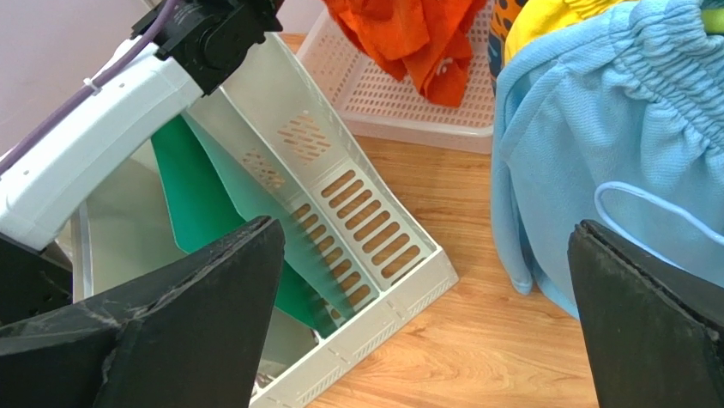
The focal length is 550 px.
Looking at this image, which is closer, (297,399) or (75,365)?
(75,365)

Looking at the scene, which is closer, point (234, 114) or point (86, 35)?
point (234, 114)

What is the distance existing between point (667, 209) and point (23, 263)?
0.44 metres

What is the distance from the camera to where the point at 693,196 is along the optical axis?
263 mm

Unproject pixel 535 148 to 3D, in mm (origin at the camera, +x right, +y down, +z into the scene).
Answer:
(100, -32, 307)

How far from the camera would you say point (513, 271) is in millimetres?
583

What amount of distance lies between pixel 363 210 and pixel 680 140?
0.56 m

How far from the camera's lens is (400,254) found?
0.72 metres

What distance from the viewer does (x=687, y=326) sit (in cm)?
7.6

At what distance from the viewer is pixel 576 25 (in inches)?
9.50

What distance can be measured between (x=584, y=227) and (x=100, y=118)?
1.326ft

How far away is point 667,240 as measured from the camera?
30.3cm

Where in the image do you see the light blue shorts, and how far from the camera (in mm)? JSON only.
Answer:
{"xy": [654, 143], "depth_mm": 251}

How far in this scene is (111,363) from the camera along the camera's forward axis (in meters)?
0.08

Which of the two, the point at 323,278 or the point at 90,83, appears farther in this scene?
the point at 323,278

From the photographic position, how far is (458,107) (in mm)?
780

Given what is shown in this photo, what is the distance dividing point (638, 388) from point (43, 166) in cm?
44.4

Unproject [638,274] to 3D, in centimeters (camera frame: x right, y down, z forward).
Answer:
(5.1, 1.3, 9.7)
